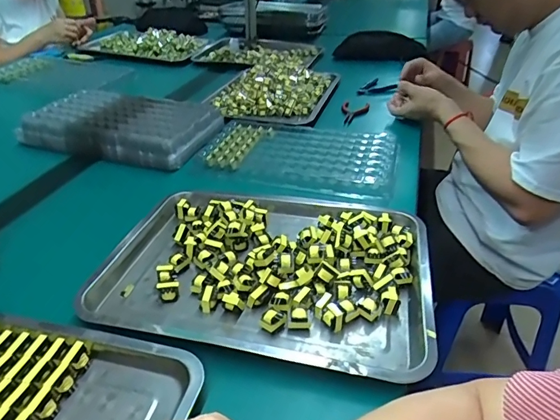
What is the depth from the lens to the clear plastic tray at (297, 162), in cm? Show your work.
Opposite edges: (198, 153), (395, 168)
True size across the line of sight: about 37.3 cm
Apparent size = sqrt((395 - 198)^2 + (168 - 153)^2) = 198 px
Focal length: about 430 px
Depth = focal length * true size / apparent size = 430 * 37.3 / 198 = 81.0 cm
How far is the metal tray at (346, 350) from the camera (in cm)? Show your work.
Opposite edges: (83, 284), (438, 355)
True size across the line of sight: about 45.8 cm
Apparent size = sqrt((438 - 83)^2 + (355 - 284)^2) = 362 px
Depth = focal length * true size / apparent size = 430 * 45.8 / 362 = 54.4 cm
